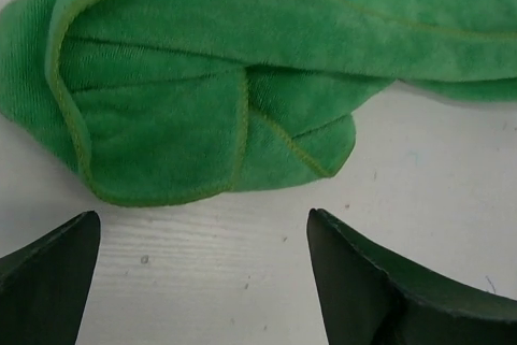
Moving straight along its axis, the tool tip reaches the level of the green towel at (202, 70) after 3.1 inches.
Relative to the jaws, the side-to-side position of the green towel is 0.1 inches left.
